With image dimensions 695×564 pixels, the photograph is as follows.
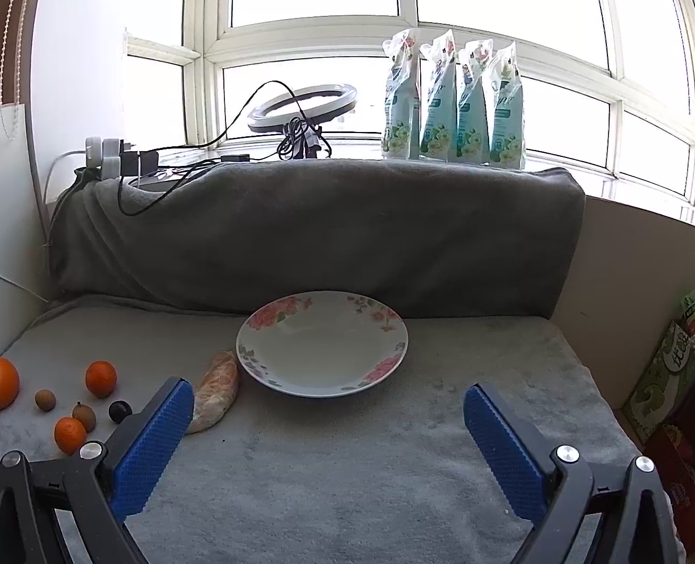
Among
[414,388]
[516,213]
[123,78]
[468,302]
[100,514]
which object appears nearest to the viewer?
[100,514]

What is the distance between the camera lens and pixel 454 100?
1.456 feet

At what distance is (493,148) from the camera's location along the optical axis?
48.5 cm

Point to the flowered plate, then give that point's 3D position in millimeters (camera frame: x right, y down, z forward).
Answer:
(321, 350), at (-28, 74, 351)

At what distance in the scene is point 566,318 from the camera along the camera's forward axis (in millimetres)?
416

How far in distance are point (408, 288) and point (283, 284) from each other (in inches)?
6.14

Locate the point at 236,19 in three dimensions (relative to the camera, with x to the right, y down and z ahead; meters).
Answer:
(-0.373, -0.946, 0.837)

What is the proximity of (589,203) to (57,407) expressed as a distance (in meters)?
0.692

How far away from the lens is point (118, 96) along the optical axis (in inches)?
20.72

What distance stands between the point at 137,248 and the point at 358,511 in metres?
0.407

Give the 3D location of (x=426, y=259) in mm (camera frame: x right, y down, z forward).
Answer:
(94, -27, 380)

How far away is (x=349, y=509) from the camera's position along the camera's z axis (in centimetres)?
19.1

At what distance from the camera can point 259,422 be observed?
0.264 meters

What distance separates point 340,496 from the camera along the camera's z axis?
0.659ft

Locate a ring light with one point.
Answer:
(303, 105)

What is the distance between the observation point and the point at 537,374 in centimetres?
30.6

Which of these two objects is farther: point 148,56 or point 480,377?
point 148,56

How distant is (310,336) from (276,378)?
0.288 feet

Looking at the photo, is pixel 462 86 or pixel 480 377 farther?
pixel 462 86
